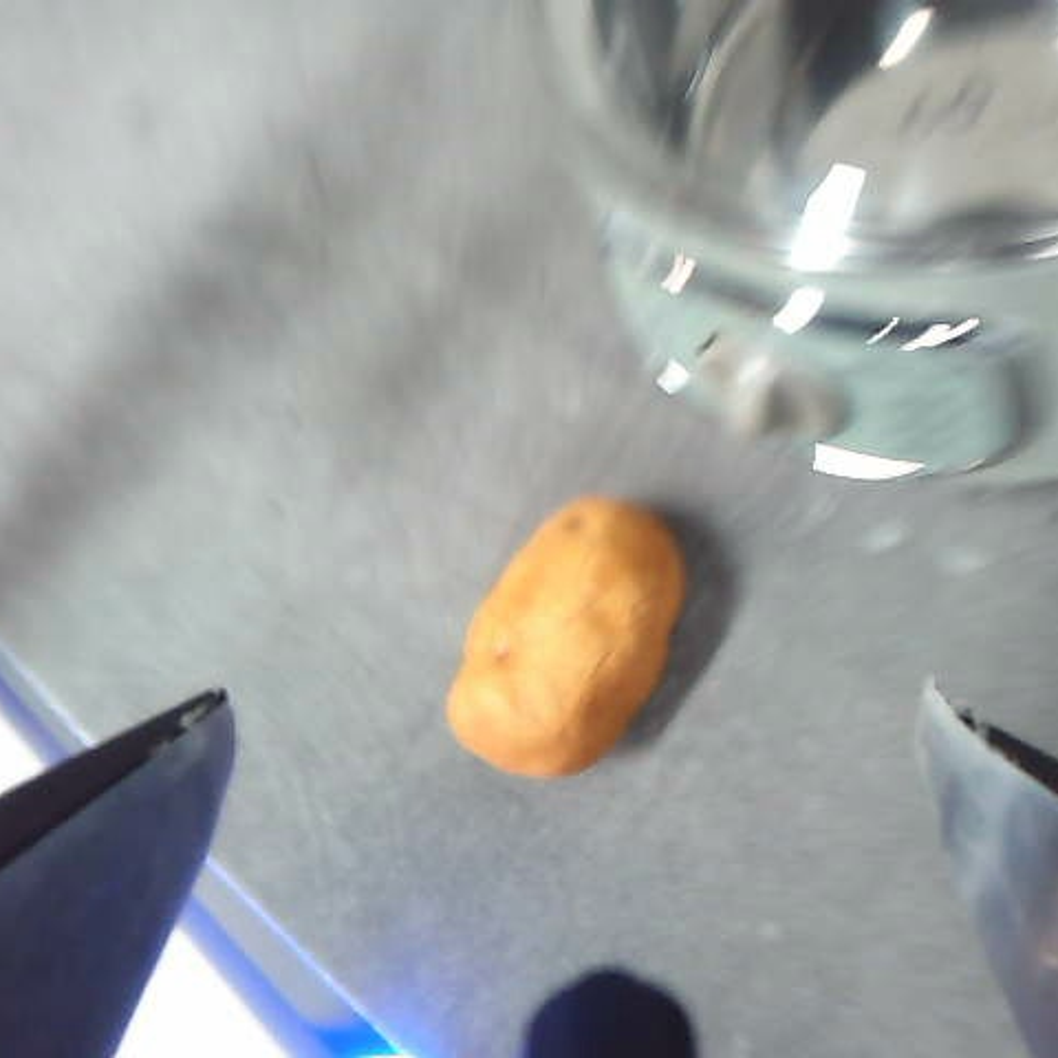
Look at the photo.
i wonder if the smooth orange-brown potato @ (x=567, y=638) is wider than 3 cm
yep
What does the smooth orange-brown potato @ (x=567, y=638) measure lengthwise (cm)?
9.2
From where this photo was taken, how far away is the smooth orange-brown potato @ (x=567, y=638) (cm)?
29.0
